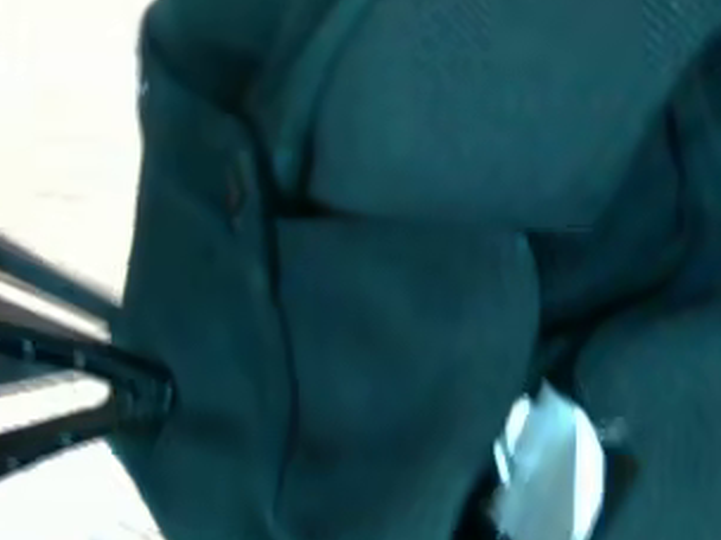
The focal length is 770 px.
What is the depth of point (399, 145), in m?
0.188
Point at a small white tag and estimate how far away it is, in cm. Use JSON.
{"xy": [553, 481], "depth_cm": 18.9}
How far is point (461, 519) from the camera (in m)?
0.202
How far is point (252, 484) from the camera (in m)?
0.249
